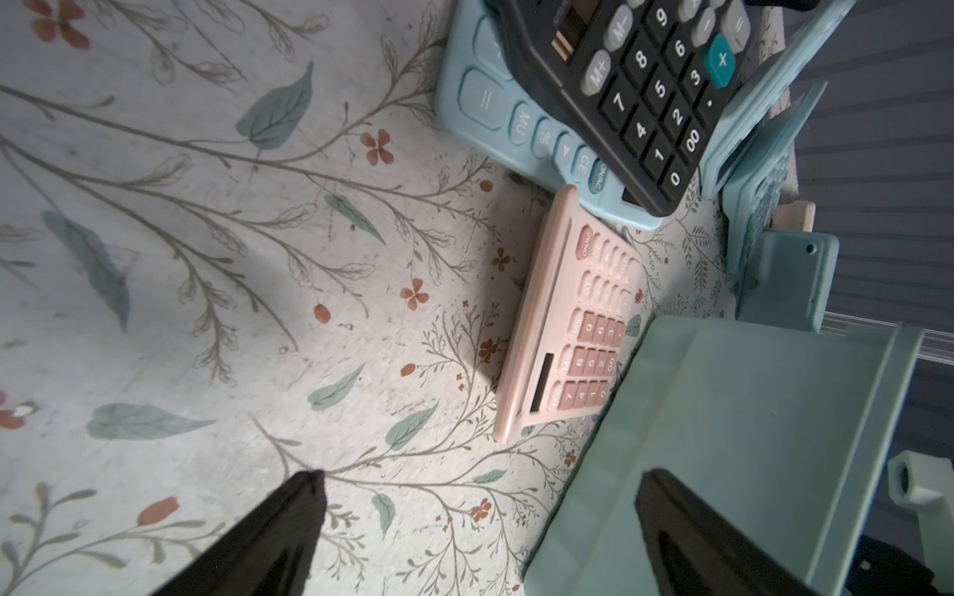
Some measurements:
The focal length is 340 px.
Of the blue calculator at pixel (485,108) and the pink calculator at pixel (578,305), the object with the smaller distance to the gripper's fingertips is the pink calculator.
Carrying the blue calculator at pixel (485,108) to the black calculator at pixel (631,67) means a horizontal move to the right in the frame.
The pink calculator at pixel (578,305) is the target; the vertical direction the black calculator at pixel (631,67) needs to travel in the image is down.
